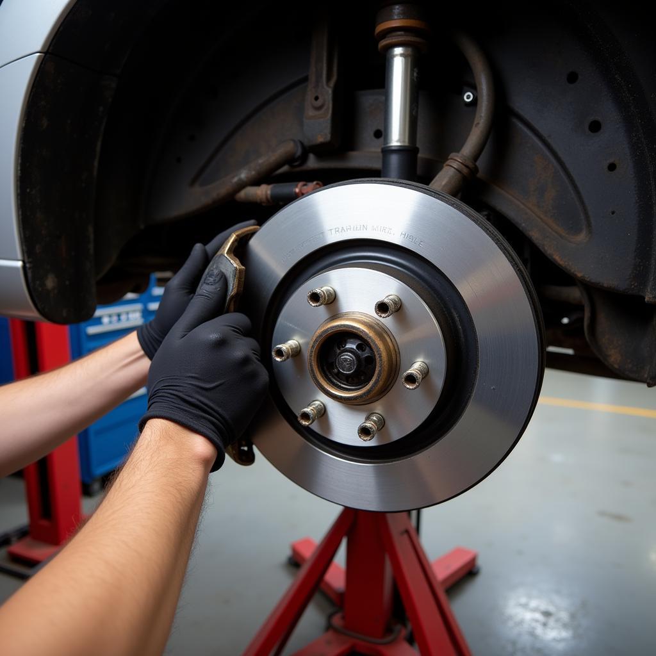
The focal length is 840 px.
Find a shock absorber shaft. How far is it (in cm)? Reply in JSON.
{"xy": [400, 85], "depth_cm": 89.3}
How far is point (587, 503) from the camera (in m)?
1.996
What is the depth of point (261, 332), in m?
0.921
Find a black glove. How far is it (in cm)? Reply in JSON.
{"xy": [208, 371], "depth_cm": 85.4}
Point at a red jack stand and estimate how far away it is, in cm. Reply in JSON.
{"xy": [52, 467], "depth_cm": 173.2}
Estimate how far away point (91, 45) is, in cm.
99.2
